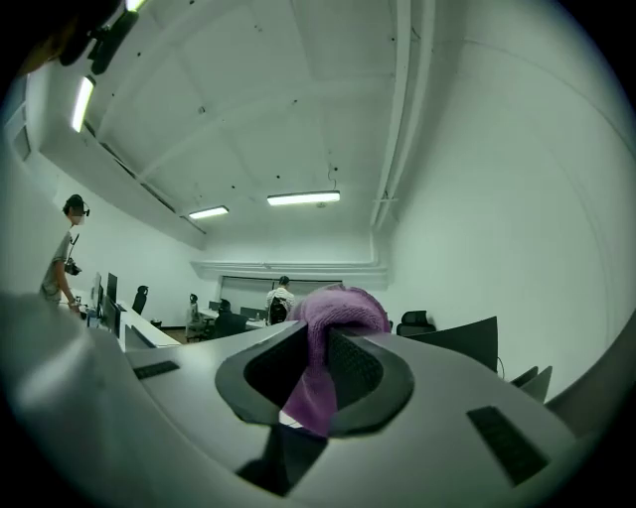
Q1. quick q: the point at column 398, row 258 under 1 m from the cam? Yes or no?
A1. no

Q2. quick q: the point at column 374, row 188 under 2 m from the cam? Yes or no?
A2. no

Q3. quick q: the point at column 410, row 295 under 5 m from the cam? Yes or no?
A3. yes

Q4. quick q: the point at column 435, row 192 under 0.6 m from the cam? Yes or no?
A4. no

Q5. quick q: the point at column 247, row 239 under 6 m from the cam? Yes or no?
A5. yes

